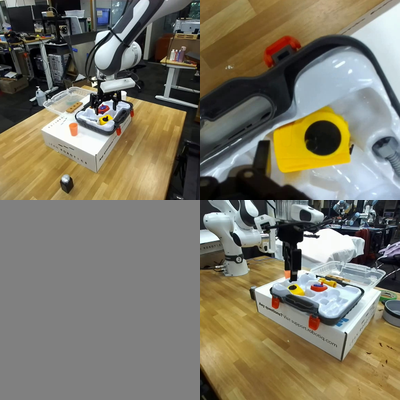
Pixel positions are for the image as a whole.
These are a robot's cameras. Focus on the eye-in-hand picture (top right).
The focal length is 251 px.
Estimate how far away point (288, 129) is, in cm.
19.4
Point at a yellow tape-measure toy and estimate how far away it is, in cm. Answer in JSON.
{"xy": [301, 145], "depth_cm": 19.7}
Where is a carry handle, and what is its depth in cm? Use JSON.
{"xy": [214, 103], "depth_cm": 18.7}
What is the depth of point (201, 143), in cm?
20.9
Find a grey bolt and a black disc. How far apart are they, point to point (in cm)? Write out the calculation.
Grey bolt: pixel (394, 159), depth ≈ 20.9 cm
Black disc: pixel (324, 138), depth ≈ 19.8 cm
Gap in the image plane ≈ 6.3 cm
Depth gap = 20.9 - 19.8 = 1.1 cm
Total distance = √(gap in the image plane² + depth gap²) = √(6.3² + 1.1²) = 6.4 cm
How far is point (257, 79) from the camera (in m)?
0.185
